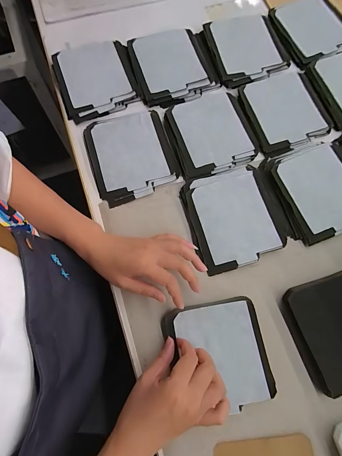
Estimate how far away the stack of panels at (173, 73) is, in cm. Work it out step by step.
Edge pixels: (135, 78), (207, 55)
Physical size ≈ 13.9 cm
Apparent size = √((207 - 135)² + (78 - 55)²) = 76 px
Focal length ≈ 250 px
Depth = focal length × physical size / apparent size = 250 × 13.9 / 76 = 45.7 cm
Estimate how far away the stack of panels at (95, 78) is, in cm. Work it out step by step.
Edge pixels: (59, 90), (132, 69)
Physical size ≈ 13.5 cm
Apparent size = √((132 - 59)² + (90 - 69)²) = 76 px
Depth = focal length × physical size / apparent size = 250 × 13.5 / 76 = 44.4 cm
